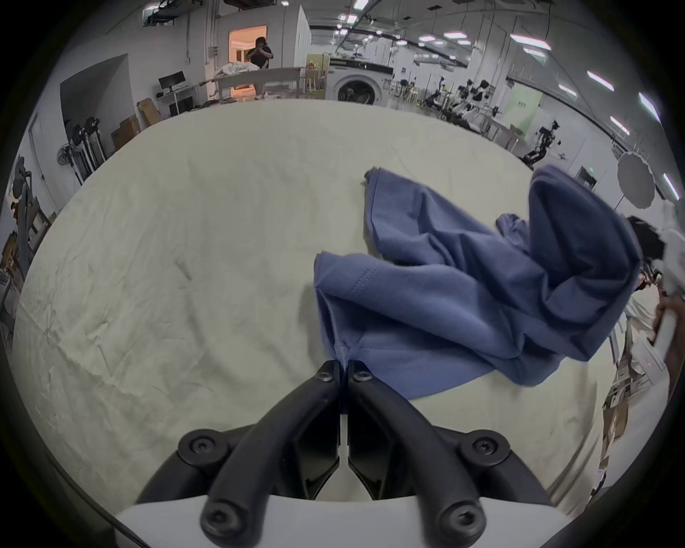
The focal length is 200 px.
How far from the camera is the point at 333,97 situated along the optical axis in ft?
4.556
